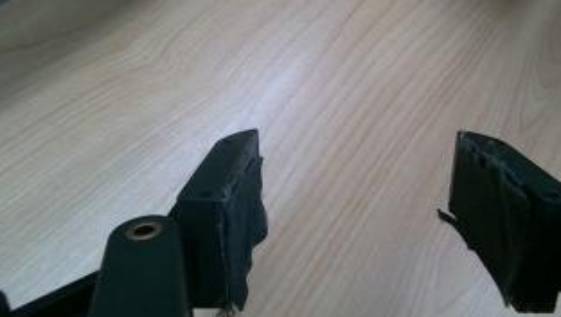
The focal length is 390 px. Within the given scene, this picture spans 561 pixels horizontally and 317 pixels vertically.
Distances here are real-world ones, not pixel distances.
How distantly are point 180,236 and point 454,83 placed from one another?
20.9 cm

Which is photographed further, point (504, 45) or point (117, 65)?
point (504, 45)

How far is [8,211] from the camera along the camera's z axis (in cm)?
15.7

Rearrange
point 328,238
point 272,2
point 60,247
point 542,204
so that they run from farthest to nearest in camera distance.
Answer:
point 272,2 → point 328,238 → point 60,247 → point 542,204

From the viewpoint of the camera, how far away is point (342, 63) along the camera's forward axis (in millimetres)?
217

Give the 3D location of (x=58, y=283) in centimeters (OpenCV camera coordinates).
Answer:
(-8.0, 4.6, 15.1)

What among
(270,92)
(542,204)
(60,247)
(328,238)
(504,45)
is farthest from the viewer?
(504,45)

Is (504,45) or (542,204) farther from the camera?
(504,45)

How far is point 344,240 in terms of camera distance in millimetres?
178

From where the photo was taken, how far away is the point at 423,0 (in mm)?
251

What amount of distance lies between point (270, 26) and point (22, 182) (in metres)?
0.137

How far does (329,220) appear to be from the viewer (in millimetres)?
181

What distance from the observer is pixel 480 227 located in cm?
8.5

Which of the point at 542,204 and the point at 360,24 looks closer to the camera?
the point at 542,204

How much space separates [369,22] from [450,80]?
61mm

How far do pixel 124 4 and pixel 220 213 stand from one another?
16.9 cm

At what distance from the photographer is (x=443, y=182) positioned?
20.1 cm

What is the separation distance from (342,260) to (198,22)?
0.140m

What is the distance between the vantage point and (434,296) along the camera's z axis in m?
0.177

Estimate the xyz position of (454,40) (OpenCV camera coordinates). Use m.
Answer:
(0.113, -0.077, 0.244)

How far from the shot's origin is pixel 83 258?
155 millimetres

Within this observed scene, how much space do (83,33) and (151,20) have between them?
3.1 cm

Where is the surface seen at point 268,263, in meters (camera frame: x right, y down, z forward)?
(-0.004, 0.045, 0.168)
